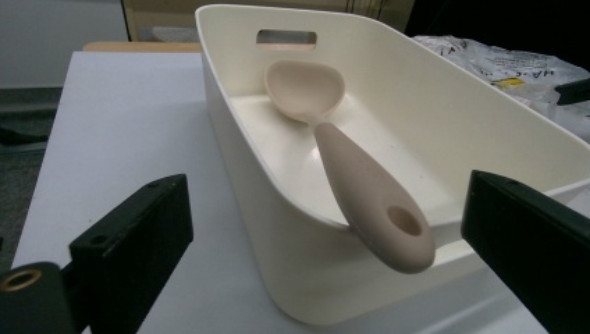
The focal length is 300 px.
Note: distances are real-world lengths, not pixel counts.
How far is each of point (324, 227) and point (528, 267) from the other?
0.057 m

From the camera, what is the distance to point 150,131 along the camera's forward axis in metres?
0.273

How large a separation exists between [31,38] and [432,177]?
4.839 ft

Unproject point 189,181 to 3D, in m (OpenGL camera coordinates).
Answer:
(-0.082, -0.011, -0.235)

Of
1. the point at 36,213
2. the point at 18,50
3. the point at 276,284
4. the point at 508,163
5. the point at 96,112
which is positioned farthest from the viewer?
the point at 18,50

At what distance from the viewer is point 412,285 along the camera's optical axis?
0.579 feet

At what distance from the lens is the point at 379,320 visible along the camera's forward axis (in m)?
0.175

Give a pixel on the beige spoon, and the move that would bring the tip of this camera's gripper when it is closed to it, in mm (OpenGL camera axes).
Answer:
[348, 167], offset (11, 7, -3)

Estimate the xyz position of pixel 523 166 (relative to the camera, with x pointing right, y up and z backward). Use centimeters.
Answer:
(16.1, 0.1, -21.1)

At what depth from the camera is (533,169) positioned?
0.205 meters

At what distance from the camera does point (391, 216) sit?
8.8 cm

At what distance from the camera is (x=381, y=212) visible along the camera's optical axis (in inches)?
3.39

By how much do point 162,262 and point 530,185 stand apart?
23.6cm

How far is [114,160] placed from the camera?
23.9 centimetres

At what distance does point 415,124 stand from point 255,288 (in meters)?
0.218

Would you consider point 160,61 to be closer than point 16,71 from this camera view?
Yes

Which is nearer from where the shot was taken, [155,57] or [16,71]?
[155,57]

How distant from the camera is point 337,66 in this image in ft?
1.189
